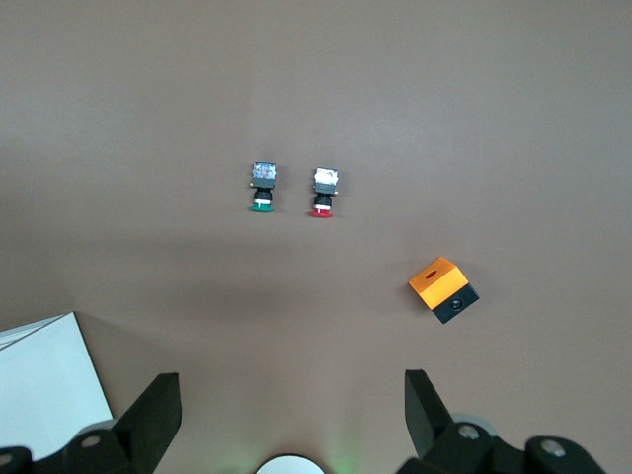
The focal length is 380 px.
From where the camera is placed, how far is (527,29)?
0.591m

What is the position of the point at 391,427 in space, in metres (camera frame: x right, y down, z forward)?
(0.136, 0.351, 0.707)

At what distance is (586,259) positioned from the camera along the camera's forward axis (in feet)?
2.138

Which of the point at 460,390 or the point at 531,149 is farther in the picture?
the point at 460,390

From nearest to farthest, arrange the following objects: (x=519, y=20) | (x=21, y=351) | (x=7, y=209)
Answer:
(x=21, y=351) < (x=519, y=20) < (x=7, y=209)

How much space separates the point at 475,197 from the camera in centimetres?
63.6

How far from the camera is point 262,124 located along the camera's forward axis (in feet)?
2.033

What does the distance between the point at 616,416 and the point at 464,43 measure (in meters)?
0.718

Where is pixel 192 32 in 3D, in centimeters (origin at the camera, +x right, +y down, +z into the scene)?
(-19.9, -32.5, 59.7)

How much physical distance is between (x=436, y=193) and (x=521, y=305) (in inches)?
9.95

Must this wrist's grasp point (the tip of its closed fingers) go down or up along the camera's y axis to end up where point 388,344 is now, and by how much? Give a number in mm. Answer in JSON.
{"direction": "down", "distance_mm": 128}

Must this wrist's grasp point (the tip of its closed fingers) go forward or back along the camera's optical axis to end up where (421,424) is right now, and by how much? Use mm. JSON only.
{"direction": "back", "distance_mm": 38}

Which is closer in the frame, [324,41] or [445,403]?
[324,41]

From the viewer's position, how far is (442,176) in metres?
0.631

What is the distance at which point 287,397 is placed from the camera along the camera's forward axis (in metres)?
0.698

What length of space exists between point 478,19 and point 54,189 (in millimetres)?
742

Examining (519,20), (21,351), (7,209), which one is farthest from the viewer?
(7,209)

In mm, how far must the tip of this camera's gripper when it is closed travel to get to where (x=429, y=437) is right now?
65

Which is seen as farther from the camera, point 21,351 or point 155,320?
point 155,320

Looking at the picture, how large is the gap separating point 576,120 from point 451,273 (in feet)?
1.075

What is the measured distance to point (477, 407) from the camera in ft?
2.294

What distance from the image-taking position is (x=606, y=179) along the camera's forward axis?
0.629 m

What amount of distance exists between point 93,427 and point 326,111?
56.8 cm

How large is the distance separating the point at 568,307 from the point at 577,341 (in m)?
0.067

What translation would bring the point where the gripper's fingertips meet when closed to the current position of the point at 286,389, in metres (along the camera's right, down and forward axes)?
(-0.047, 0.216, 0.532)

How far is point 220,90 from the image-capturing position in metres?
0.611

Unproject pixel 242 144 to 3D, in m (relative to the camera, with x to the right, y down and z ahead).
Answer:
(-0.124, -0.154, 0.625)
